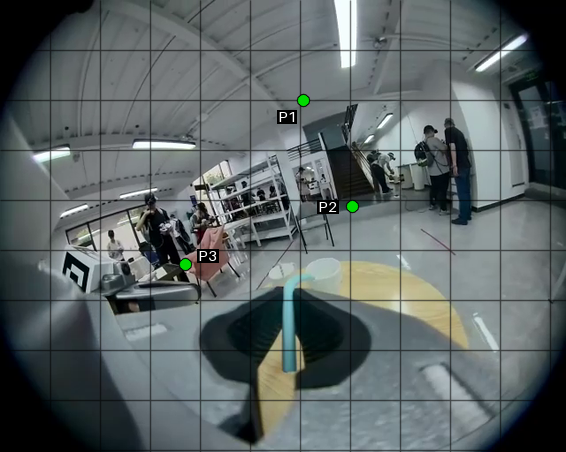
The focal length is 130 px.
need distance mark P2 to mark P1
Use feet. Straight line: 9.3 feet.
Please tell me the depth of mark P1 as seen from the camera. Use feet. Estimated at 7.7 feet.
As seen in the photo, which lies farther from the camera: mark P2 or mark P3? My answer is mark P2.
